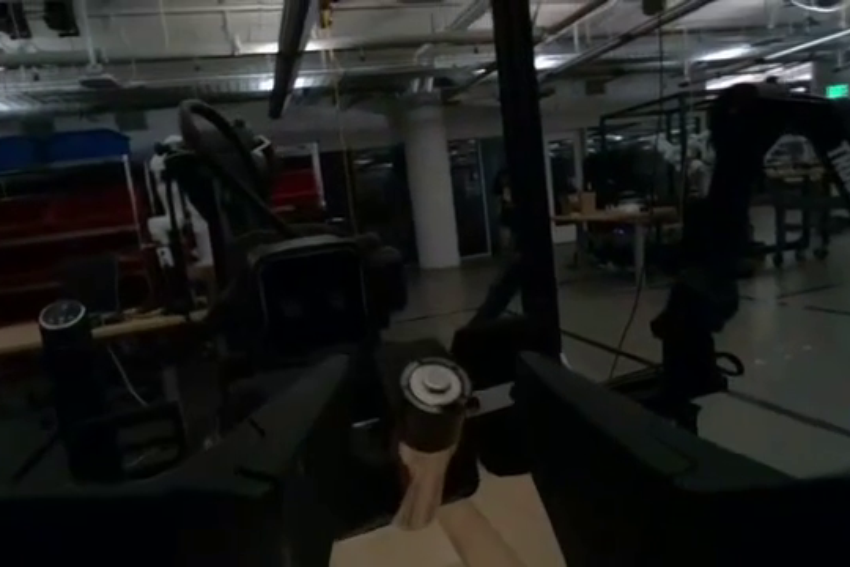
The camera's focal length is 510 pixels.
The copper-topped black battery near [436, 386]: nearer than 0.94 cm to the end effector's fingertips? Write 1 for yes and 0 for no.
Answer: 0
